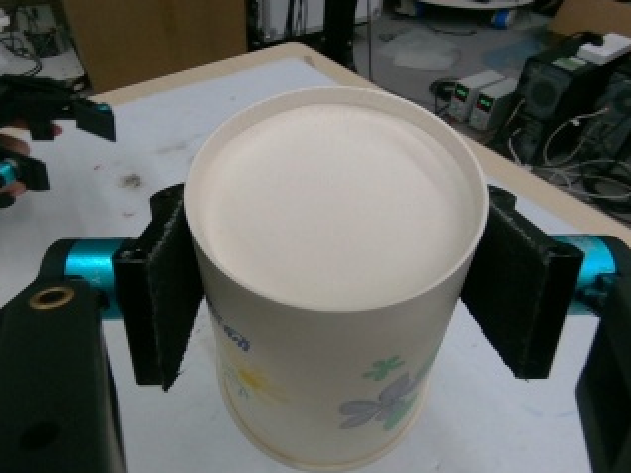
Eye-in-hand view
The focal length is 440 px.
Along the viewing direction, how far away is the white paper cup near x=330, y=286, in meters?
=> Roughly 0.08 m from the viewpoint.
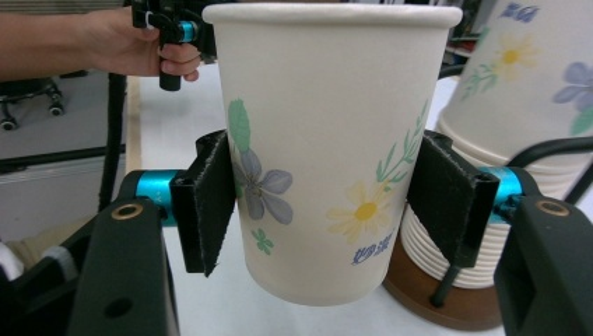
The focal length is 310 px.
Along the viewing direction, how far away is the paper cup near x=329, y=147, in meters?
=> Roughly 0.07 m from the viewpoint.
